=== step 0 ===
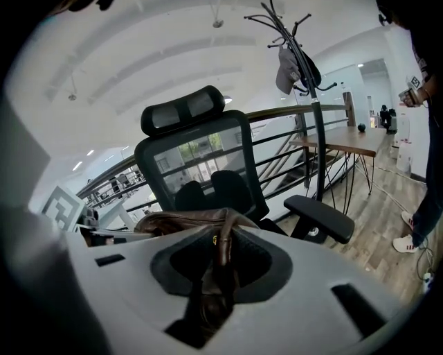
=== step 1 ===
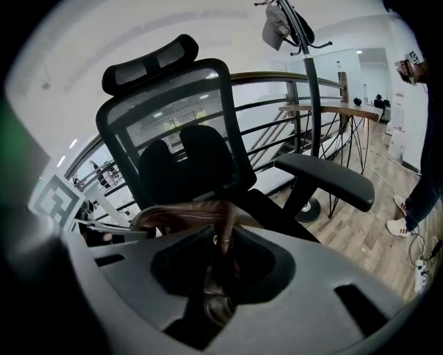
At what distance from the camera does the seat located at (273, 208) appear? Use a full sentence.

The distance between the camera and the seat located at (273, 208) comes out to 0.35 m.

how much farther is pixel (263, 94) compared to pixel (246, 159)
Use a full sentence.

The difference in camera distance, pixel (263, 94) minus pixel (246, 159), is 0.28 m.

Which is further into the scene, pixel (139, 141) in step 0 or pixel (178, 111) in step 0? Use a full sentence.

Out of pixel (139, 141) in step 0 and pixel (178, 111) in step 0, the one further from the camera is pixel (139, 141) in step 0.

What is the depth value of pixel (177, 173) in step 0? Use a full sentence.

Measured from the camera, pixel (177, 173) in step 0 is 0.41 m away.

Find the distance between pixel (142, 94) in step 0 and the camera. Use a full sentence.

Pixel (142, 94) in step 0 appears at a camera distance of 2.68 m.

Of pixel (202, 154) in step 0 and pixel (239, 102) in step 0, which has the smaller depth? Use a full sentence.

Comparing how far pixel (202, 154) in step 0 and pixel (239, 102) in step 0 are from the camera, the nearer is pixel (202, 154) in step 0.

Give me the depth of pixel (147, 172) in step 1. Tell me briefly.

Pixel (147, 172) in step 1 is at a depth of 0.30 m.

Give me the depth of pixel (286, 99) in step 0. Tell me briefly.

Pixel (286, 99) in step 0 sits 2.86 m from the camera.

